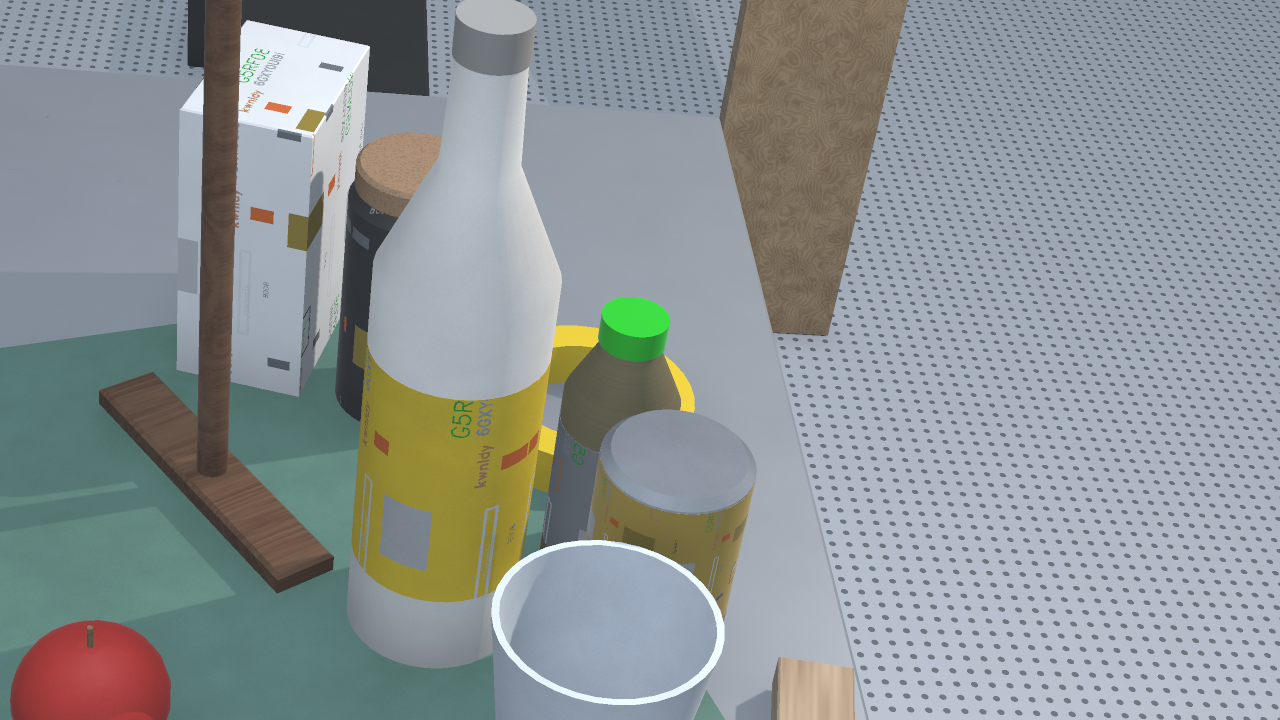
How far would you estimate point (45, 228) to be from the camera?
1.144 metres

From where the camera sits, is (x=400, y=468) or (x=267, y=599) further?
(x=267, y=599)

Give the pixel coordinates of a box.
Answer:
[278,203]

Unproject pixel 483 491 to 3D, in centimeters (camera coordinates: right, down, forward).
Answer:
(-6.5, 5.4, 85.9)

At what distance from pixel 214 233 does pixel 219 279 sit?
0.024 m

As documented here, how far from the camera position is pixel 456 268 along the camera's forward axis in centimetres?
80.0

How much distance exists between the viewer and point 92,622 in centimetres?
83.4

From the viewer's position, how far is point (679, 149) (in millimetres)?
1309

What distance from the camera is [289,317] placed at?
102.5 centimetres

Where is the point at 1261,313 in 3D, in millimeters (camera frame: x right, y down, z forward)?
(858, -64, 2875)

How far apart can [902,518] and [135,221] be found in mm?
1401

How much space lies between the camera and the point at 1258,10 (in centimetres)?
368.3

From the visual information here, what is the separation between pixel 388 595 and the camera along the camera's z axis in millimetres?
895

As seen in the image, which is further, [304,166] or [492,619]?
[304,166]

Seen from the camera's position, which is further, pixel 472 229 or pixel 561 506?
pixel 561 506

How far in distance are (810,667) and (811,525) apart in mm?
123

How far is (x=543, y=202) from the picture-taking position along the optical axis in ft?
4.058

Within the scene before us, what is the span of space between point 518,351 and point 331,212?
0.248 meters
